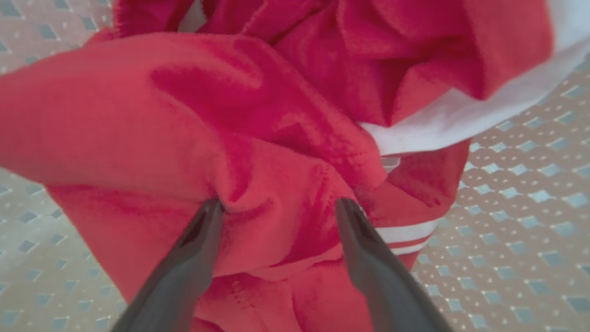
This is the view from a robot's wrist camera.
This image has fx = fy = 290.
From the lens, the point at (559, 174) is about 10.9 centimetres away.
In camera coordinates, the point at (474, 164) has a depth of 15.0 centimetres.
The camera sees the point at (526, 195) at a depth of 11.9 centimetres.
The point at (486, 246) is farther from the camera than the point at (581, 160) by 2.7 centimetres.
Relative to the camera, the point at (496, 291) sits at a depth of 11.7 centimetres.
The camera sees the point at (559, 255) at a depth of 10.0 centimetres.
